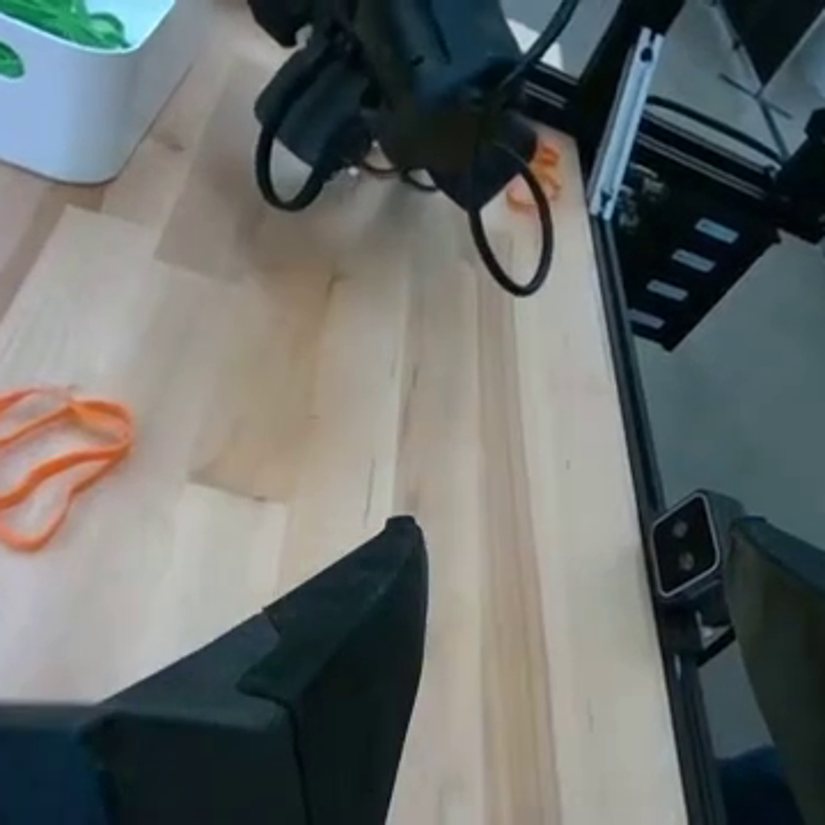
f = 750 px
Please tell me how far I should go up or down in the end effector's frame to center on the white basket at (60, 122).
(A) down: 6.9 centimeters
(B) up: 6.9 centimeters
B
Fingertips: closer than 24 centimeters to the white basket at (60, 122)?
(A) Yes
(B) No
B
